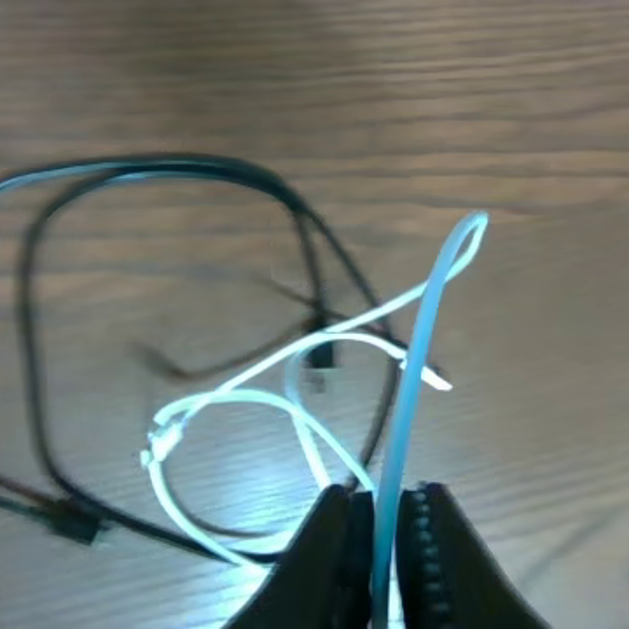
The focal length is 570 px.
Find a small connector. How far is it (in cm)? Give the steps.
Position in the image: (77, 525)
Edge pixels: (46, 505), (97, 538)
Span in pixels = sqrt((97 - 46)**2 + (538 - 505)**2) = 61 px
Physical span ~ 2.9 cm
Distance from the camera = focal length * physical span / span in pixels = 570 * 2.9 / 61 = 27.1 cm
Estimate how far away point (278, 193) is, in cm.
28.1
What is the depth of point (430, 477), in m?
0.306
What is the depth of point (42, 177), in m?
0.255
